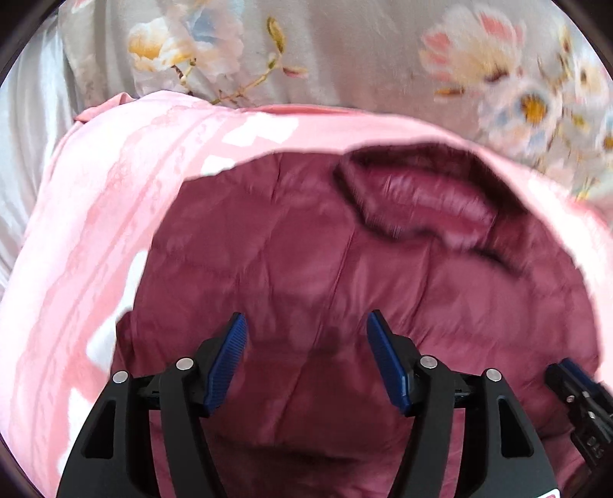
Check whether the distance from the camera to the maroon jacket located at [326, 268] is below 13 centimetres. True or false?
False.

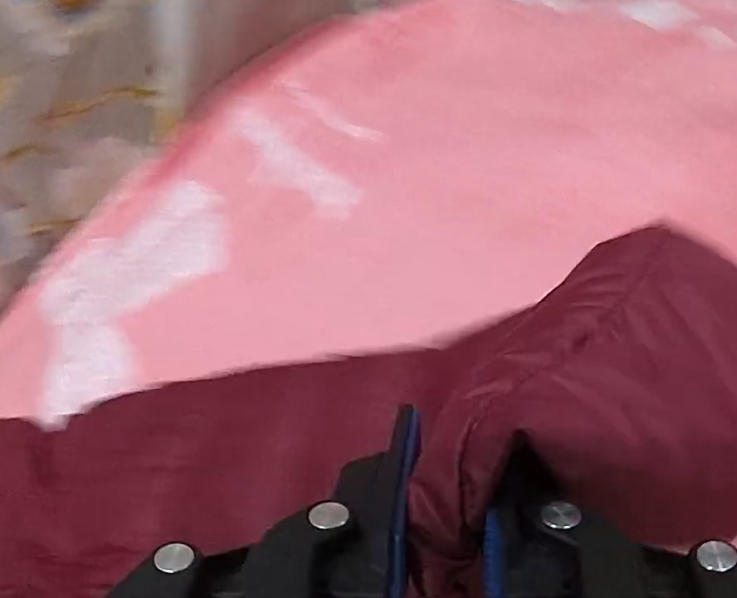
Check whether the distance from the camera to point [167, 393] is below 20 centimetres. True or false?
False.

